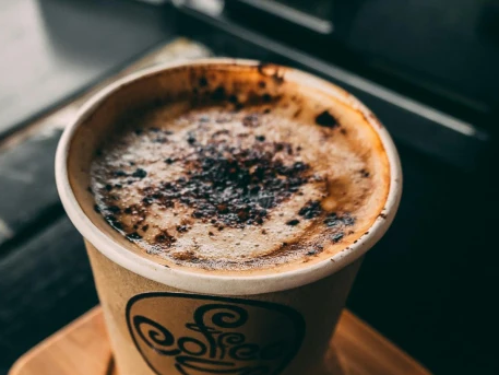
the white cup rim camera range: 16.9 centimeters
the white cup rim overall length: 8.1 centimeters
